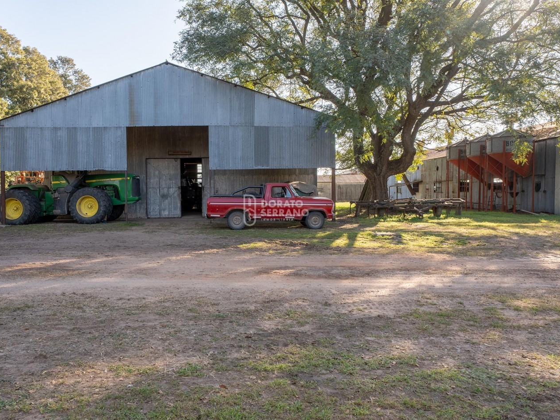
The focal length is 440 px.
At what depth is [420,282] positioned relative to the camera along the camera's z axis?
7531 mm

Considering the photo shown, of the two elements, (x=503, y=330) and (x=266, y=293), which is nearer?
(x=503, y=330)

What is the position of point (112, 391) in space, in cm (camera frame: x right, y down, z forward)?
(-135, 147, 357)

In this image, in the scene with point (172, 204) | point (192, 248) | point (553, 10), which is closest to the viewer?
point (192, 248)

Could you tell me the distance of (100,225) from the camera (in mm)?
17428

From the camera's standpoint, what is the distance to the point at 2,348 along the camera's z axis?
444 centimetres

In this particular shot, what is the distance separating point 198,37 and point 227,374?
62.5 ft

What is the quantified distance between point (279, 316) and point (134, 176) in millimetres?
16109

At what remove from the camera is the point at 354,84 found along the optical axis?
53.7 ft

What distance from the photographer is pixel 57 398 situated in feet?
11.4

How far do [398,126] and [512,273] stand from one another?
44.0 ft

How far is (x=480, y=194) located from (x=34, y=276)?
96.5 feet

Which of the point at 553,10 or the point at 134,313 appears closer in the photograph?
the point at 134,313

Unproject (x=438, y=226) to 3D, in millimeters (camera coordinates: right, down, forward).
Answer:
(6082, 636, 17050)

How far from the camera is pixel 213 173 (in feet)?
72.1

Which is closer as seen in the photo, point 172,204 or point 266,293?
point 266,293

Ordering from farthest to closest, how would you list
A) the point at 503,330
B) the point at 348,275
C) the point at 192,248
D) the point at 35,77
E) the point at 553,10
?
the point at 35,77 → the point at 553,10 → the point at 192,248 → the point at 348,275 → the point at 503,330

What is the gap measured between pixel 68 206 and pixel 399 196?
128 ft

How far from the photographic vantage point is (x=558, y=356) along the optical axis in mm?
4327

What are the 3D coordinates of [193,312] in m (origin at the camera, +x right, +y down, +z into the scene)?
(-1.11, 1.32, 5.67)

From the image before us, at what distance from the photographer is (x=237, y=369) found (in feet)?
13.1

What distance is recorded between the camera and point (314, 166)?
18.8 meters

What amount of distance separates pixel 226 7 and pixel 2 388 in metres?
20.4
